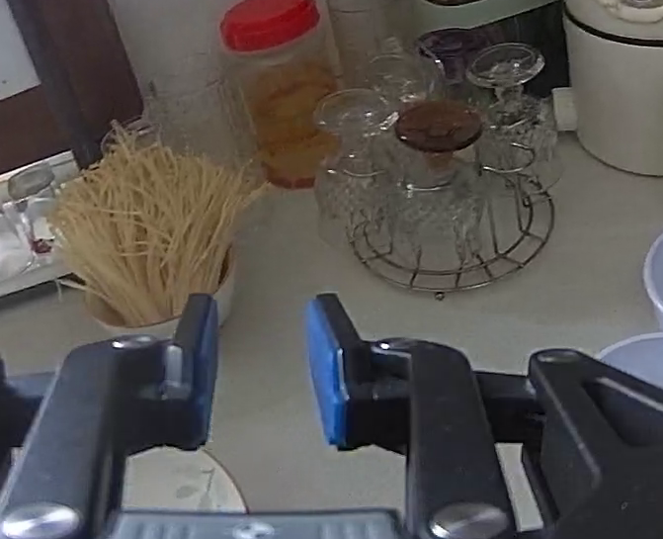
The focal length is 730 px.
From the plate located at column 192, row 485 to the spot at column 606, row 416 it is 374 mm.
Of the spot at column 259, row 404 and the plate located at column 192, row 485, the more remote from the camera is the spot at column 259, row 404.
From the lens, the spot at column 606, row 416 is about 86 mm away.
